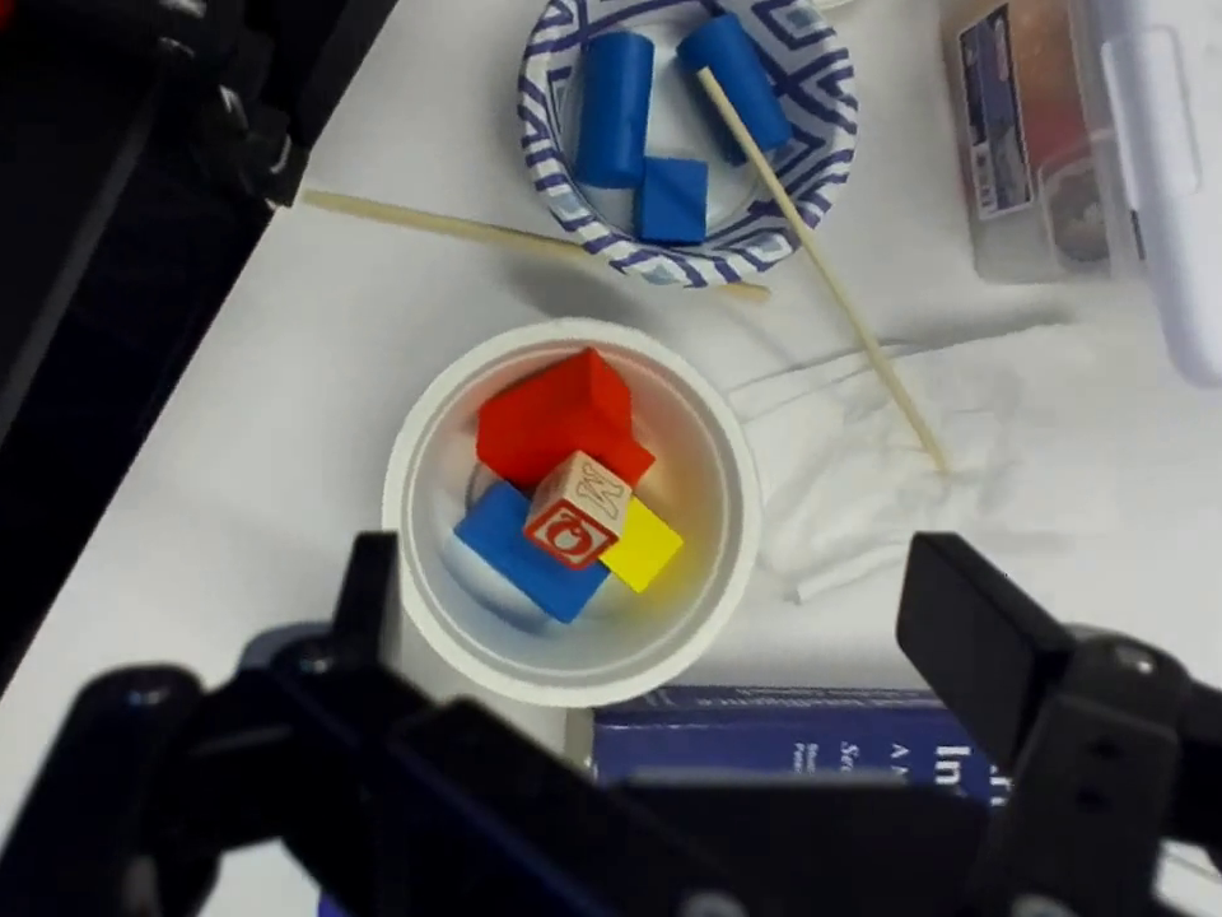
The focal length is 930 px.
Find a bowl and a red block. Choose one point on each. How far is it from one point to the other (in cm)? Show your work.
Bowl: pixel (586, 664), depth ≈ 39.1 cm
Red block: pixel (563, 412), depth ≈ 37.3 cm
Difference in the image plane ≈ 10.5 cm
Depth difference = 39.1 - 37.3 = 1.8 cm
Straight-line distance = √(difference in the image plane² + depth difference²) = √(10.5² + 1.8²) = 10.7 cm
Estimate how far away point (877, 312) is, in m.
0.448
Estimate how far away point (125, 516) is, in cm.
41.0
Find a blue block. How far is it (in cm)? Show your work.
Location: (558, 587)
Opposite edges: (476, 504), (587, 600)
Size in the image = √((587 - 476)² + (600 - 504)²) = 147 px
Real size ≈ 6.3 cm
Distance = focal length × real size / size in the image = 930 × 6.3 / 147 = 39.9 cm
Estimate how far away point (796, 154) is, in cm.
42.4
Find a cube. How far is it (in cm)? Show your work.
Location: (581, 498)
Opposite edges: (550, 553), (609, 470)
Size in the image = √((609 - 550)² + (553 - 470)²) = 102 px
Real size ≈ 4.2 cm
Distance = focal length × real size / size in the image = 930 × 4.2 / 102 = 38.3 cm
